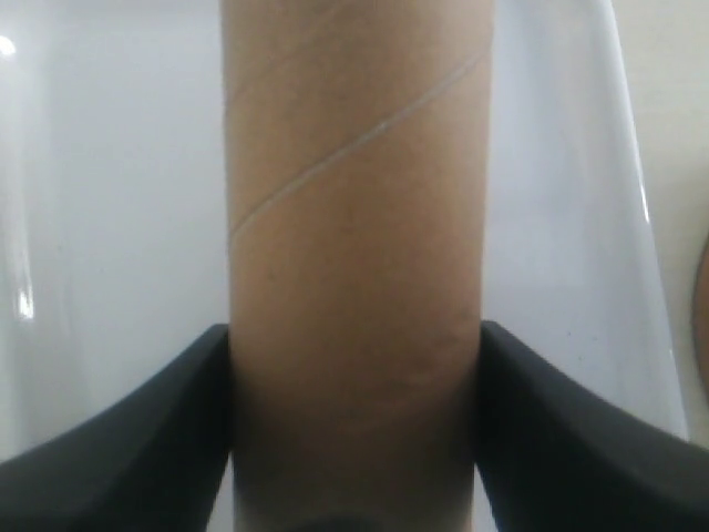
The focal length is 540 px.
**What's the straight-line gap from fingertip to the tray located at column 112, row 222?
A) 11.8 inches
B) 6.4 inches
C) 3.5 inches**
C

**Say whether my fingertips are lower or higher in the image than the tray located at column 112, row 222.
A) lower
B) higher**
A

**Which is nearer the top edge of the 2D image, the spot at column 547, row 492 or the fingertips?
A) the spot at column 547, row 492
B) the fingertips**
B

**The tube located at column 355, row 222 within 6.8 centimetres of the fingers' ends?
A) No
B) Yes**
B

